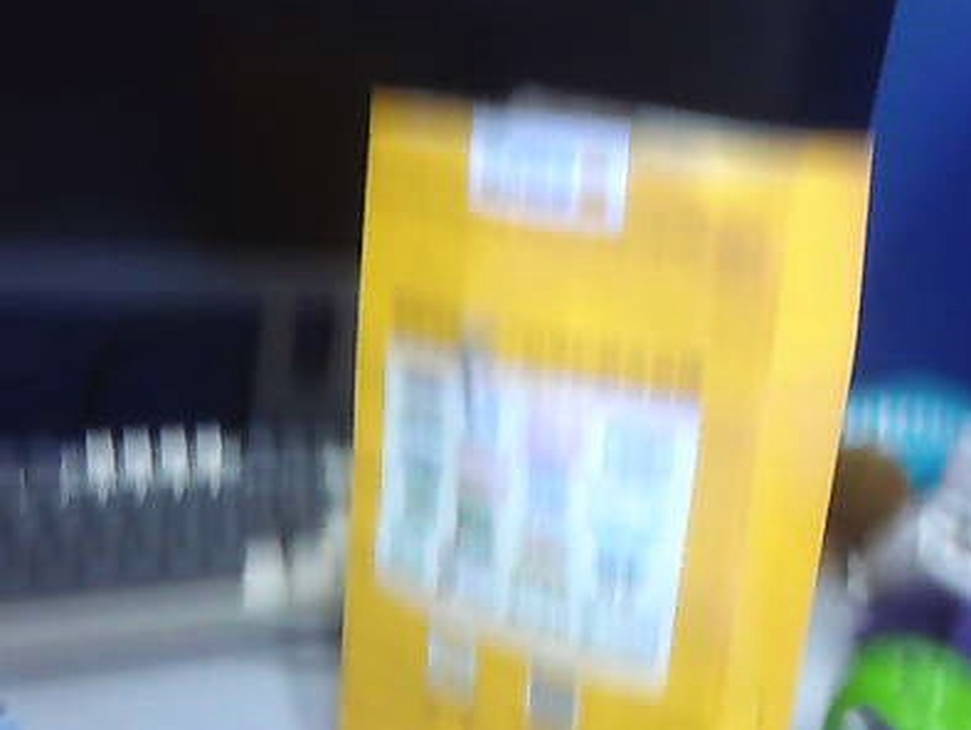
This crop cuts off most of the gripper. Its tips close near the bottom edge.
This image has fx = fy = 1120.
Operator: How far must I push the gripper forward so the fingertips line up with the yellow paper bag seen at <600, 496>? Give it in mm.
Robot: 215
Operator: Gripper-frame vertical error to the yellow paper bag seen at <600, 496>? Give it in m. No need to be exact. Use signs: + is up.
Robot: -0.16
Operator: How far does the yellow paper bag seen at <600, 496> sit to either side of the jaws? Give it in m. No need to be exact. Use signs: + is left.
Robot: -0.03
